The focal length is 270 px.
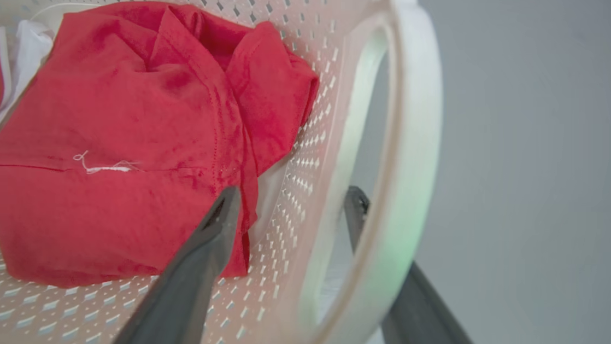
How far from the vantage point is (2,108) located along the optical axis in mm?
166

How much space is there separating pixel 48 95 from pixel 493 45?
0.381 m

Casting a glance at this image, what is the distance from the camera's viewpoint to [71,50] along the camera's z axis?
176 millimetres

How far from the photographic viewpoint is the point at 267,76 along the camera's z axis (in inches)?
7.58

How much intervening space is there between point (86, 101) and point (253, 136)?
114 mm

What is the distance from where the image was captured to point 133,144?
171 mm

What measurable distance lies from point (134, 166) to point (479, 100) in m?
0.307

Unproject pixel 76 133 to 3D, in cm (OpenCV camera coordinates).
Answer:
(-15.1, -2.6, 16.6)

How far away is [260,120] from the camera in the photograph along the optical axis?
20.1 cm

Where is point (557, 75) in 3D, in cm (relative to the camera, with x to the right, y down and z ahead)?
(25.6, -9.8, 28.1)

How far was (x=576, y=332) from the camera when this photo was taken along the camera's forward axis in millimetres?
278

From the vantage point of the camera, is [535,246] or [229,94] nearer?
[229,94]

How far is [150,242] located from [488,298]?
314 millimetres

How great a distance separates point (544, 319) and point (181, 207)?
369 millimetres

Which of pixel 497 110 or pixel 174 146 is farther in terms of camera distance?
pixel 497 110

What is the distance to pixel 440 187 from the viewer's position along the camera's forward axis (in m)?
0.265

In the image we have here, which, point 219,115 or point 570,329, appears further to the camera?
point 570,329

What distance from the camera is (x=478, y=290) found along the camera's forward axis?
27.1cm

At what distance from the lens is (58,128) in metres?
0.164

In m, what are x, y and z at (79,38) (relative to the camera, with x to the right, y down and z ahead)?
(-0.162, -0.096, 0.179)

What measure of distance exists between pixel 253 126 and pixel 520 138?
0.263 m
